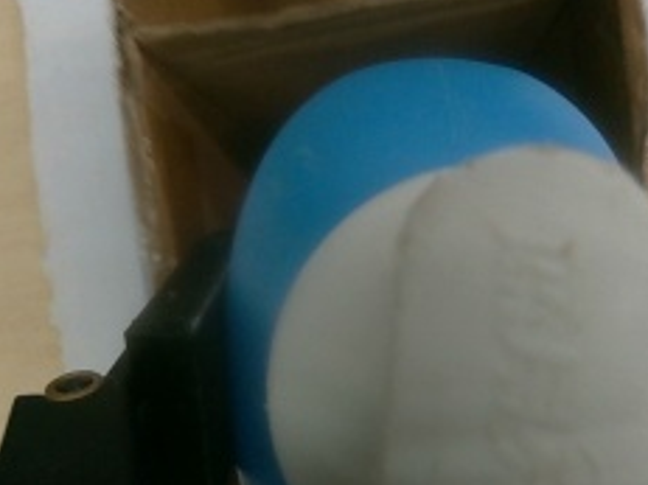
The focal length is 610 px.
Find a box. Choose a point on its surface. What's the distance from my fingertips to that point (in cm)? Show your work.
Where the fingertips would meet: pixel (420, 284), depth ≈ 11.2 cm
Box: pixel (262, 29), depth ≈ 11.9 cm
Ahead = object depth - fingertip depth = 11.9 - 11.2 = 0.7 cm
Right of the fingertips ≈ -3.0 cm
Down from the fingertips ≈ -5.0 cm
Total distance = sqrt(ahead^2 + right^2 + down^2) = sqrt(0.7^2 + (-3.0)^2 + (-5.0)^2) = 5.9 cm
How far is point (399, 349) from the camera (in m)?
0.06
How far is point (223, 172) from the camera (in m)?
0.16
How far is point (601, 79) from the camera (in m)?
0.12
